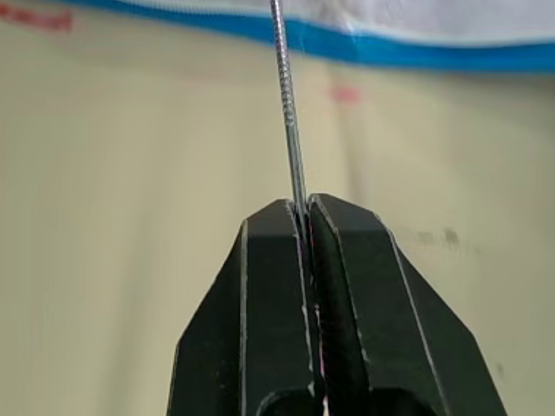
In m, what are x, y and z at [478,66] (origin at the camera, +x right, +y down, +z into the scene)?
(0.060, -0.042, 0.172)

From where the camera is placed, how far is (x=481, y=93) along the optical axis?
181 mm

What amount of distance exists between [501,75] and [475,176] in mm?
35

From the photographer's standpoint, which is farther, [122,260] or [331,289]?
[122,260]

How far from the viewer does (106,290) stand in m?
0.150

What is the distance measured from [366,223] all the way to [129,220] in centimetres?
9.0

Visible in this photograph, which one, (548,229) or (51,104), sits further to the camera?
(548,229)

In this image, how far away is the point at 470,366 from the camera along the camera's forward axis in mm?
63

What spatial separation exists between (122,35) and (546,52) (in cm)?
12.4

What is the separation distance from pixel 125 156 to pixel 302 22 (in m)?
0.064

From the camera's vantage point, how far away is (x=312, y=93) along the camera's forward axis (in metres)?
0.166

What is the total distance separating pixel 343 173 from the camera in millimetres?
167

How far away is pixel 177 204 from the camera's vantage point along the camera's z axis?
15.5 cm

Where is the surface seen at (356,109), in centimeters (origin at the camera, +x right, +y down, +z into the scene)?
(2.3, -2.9, 17.0)

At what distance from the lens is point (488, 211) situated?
178 millimetres

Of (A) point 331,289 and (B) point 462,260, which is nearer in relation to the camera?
(A) point 331,289

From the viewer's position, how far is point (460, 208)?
0.176m
